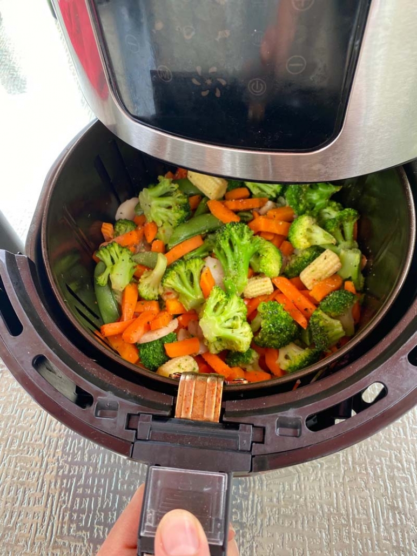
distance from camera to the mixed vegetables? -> around 0.375 m
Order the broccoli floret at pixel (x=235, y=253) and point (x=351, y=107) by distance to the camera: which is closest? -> point (x=351, y=107)
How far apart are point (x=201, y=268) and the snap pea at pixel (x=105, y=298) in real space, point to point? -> around 0.071 m
